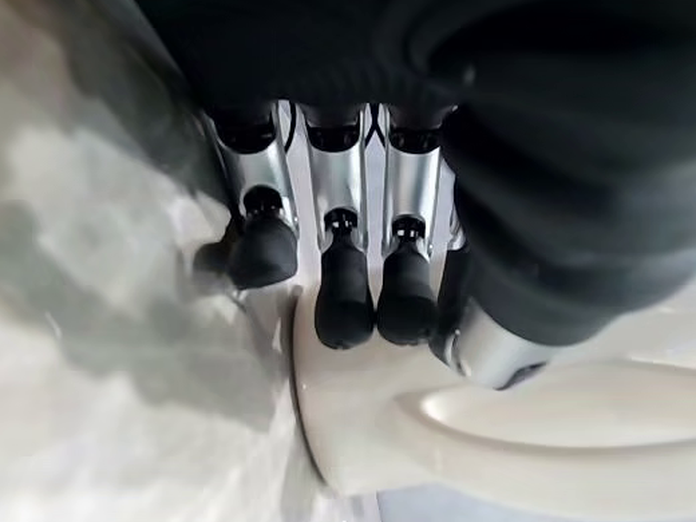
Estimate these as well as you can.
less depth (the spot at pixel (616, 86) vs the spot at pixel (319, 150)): The spot at pixel (616, 86).
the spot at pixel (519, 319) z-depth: 0.074 metres.
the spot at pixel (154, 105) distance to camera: 0.082 metres.
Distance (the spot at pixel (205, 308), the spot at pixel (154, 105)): 0.039 metres.
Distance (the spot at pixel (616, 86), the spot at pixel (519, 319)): 0.044 metres.
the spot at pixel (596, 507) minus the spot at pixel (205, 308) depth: 0.021 metres.
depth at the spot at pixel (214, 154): 0.118 metres.
